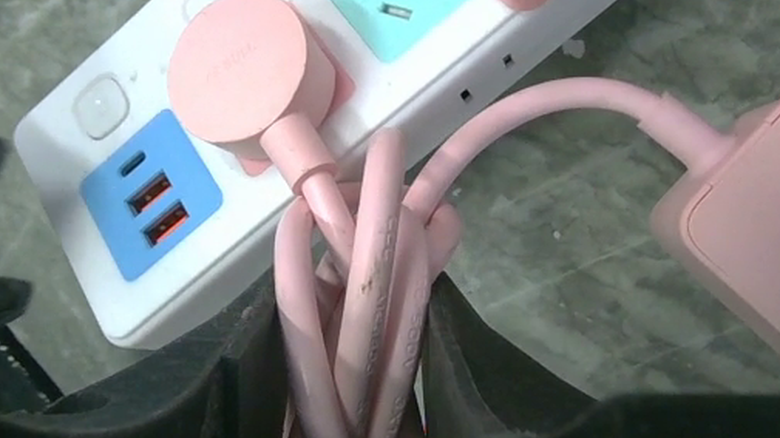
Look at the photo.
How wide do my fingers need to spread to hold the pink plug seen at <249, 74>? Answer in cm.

4 centimetres.

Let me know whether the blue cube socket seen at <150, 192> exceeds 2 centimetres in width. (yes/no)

Yes.

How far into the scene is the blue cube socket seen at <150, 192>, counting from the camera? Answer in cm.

17 centimetres.

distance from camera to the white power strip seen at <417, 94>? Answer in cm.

15 centimetres.

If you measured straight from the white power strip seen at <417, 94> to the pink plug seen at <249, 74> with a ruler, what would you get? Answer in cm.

4 centimetres.

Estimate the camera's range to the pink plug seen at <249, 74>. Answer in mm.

145 millimetres.

